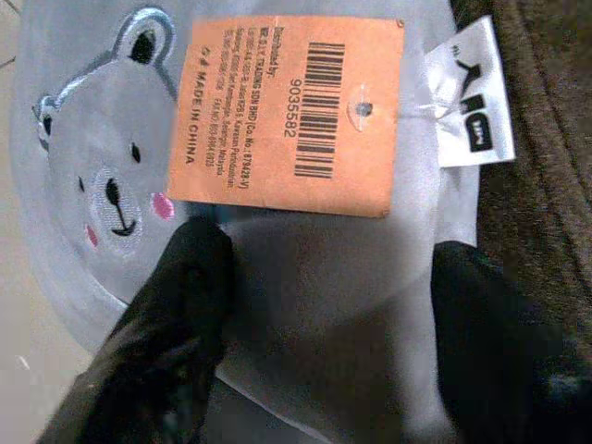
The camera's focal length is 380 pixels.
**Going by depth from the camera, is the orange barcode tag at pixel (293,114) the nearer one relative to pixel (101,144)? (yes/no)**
Yes

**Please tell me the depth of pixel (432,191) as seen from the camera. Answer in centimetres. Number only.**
8.0

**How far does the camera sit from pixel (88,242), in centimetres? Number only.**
12.2

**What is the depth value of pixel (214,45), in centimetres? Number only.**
8.3

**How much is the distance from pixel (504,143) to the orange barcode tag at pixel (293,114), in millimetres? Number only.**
49

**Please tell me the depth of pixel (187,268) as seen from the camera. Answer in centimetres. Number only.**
7.6

